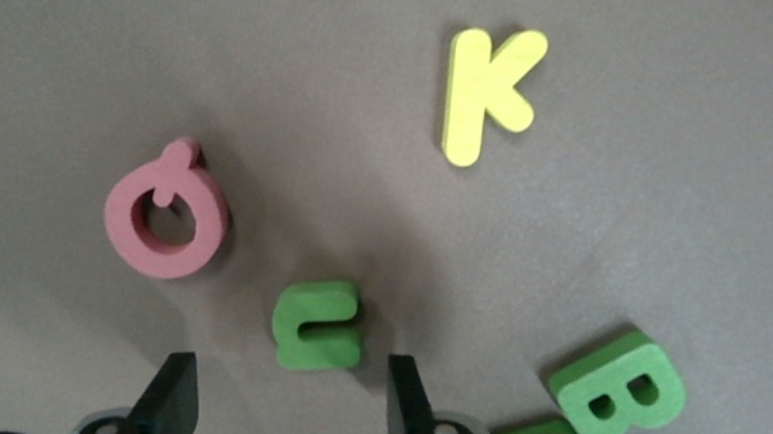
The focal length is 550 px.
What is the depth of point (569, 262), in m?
0.150
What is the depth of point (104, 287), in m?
0.162
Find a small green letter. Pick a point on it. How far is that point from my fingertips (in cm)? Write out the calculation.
Where the fingertips would meet: at (289, 402), depth ≈ 16.4 cm
Small green letter: at (317, 354), depth ≈ 15.3 cm
Ahead = object depth − fingertip depth = 15.3 − 16.4 = -1.1 cm
Right of the fingertips ≈ 0.8 cm
Down from the fingertips ≈ -1.8 cm
Straight-line distance = √(ahead² + right² + down²) = √((-1.1)² + 0.8² + (-1.8)²) = 2.3 cm
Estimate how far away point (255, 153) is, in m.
0.150
